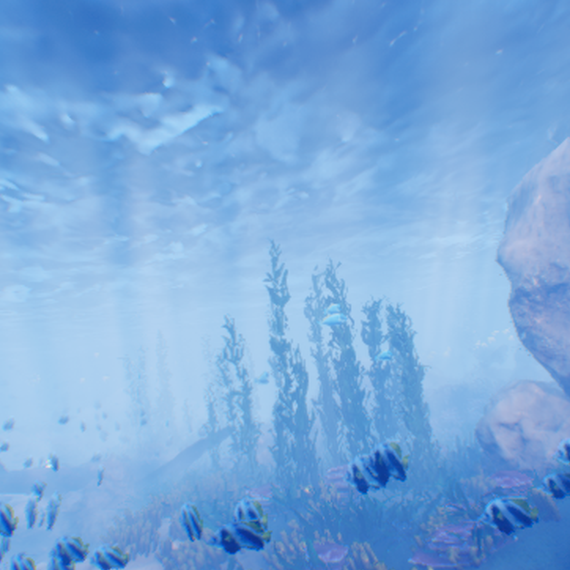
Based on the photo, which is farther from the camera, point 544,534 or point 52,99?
point 52,99

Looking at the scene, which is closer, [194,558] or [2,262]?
[194,558]

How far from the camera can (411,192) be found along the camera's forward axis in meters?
25.4

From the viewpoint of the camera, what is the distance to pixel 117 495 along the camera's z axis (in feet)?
72.5

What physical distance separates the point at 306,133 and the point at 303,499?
1195 centimetres

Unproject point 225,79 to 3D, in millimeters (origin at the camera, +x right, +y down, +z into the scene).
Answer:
(-1531, -5604, 14278)

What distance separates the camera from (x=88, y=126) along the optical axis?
1607 centimetres

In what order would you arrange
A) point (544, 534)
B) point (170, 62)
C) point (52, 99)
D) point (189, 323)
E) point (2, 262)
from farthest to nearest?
point (189, 323), point (2, 262), point (52, 99), point (170, 62), point (544, 534)

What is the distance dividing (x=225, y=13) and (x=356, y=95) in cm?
530

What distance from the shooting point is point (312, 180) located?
22.3 meters

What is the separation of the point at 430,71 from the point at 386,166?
6903 mm

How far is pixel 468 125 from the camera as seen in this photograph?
18.5 metres

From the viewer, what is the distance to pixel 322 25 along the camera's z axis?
12438 millimetres

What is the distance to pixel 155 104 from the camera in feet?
49.9

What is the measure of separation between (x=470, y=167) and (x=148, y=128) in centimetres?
1431

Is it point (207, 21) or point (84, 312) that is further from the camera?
point (84, 312)

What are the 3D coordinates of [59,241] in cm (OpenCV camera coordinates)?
(-1118, -212, 2677)

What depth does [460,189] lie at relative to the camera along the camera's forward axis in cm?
2584

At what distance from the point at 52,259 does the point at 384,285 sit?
1422 inches

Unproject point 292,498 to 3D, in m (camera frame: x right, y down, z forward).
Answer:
(0.24, 5.64, 13.11)

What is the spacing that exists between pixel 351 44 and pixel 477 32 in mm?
3389

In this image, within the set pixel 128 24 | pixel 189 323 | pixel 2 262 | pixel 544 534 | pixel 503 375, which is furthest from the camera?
pixel 189 323

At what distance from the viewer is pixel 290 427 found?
52.4ft
